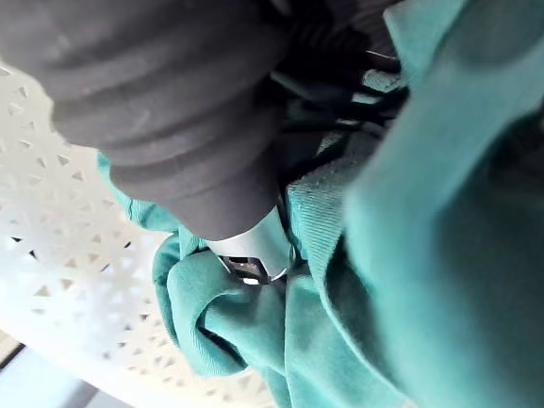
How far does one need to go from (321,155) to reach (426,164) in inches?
1.15

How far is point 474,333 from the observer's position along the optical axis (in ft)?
0.161

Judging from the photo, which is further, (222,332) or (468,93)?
(222,332)

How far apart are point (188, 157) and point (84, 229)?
0.394ft

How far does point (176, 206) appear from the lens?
6.9 centimetres

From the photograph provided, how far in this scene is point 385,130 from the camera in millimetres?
77

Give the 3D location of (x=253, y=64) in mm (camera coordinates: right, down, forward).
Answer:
(-4, -27, 57)

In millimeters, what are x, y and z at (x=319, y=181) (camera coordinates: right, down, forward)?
(12, -6, 72)

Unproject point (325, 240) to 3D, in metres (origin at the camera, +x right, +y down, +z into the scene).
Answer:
(0.013, 0.009, 0.066)

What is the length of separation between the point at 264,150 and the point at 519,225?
0.055 meters

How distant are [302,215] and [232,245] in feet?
0.068

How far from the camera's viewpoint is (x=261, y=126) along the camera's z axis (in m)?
0.063

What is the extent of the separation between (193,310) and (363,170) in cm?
6.5

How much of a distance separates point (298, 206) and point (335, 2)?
0.159 feet

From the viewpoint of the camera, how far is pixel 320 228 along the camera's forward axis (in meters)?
0.067

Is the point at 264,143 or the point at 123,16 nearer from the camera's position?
the point at 123,16

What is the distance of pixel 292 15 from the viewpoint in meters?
0.062

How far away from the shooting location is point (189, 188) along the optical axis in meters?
0.064

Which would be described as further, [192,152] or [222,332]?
[222,332]

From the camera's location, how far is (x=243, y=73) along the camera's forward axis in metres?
0.057

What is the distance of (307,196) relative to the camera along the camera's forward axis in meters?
0.070
